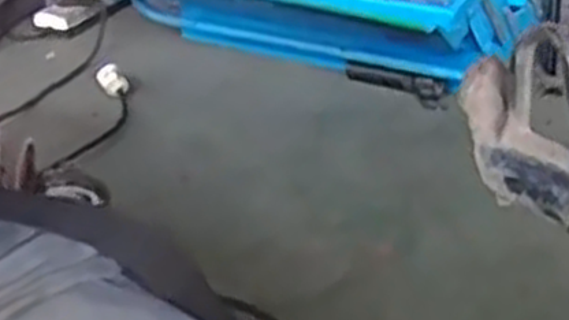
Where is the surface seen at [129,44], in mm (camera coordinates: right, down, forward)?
(-237, -176, 1612)

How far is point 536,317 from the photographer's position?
0.96 m

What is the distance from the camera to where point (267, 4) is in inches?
56.16

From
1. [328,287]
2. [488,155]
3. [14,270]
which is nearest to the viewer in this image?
[488,155]

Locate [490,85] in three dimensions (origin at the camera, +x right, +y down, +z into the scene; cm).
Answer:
(8.1, -2.9, 41.0)

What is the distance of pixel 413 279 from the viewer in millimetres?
1076

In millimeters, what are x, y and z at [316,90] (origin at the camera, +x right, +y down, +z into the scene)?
(45, -97, 1474)

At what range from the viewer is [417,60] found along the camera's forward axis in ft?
4.49

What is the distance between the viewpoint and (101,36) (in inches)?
63.86

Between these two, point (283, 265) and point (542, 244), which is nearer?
point (542, 244)

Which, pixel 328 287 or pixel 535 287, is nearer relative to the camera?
pixel 535 287

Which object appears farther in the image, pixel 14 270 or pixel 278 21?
pixel 278 21

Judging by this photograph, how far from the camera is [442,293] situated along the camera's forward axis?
1.04 metres

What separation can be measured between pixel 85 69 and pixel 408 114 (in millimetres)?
451

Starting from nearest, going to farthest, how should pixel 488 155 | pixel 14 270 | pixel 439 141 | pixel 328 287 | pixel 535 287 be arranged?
pixel 488 155
pixel 14 270
pixel 535 287
pixel 328 287
pixel 439 141

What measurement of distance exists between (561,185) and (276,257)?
2.617ft

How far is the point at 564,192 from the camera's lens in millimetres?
381

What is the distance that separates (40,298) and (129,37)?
1200 mm

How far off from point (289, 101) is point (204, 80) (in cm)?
16.2

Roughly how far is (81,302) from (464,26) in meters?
0.89

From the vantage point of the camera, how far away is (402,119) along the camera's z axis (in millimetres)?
1400

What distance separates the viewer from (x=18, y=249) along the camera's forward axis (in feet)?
1.54

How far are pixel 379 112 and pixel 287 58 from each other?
0.585 feet
